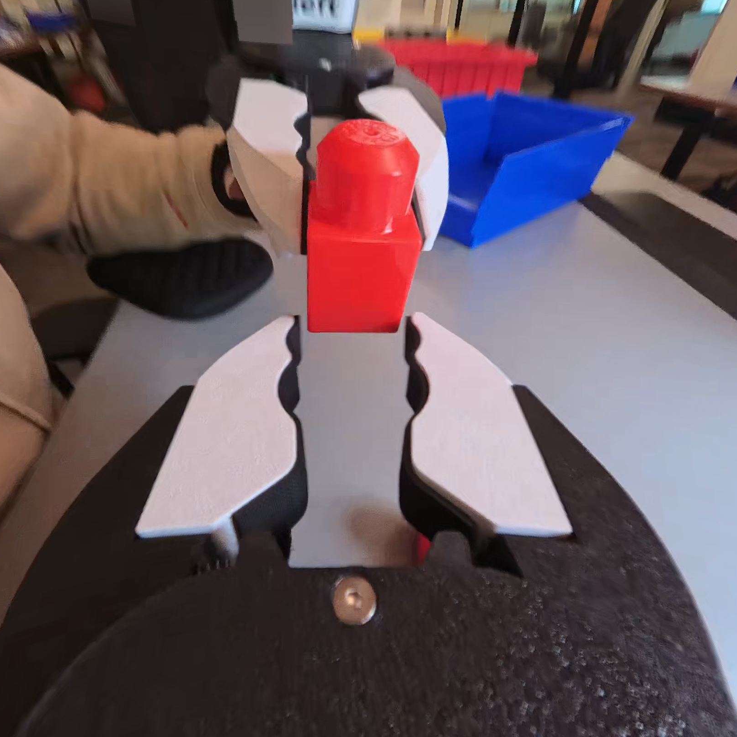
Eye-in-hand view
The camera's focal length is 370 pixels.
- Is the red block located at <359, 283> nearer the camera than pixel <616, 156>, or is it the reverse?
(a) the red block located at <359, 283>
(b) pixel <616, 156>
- (a)
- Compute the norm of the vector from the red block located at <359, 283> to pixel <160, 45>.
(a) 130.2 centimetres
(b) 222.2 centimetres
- (a)
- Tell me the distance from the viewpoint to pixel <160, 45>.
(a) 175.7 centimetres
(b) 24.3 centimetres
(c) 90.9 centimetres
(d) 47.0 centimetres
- (c)
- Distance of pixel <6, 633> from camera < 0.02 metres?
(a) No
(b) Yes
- (a)
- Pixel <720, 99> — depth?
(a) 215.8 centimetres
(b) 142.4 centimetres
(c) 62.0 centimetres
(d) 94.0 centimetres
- (b)
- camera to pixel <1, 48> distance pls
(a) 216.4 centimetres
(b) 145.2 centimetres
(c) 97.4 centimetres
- (a)
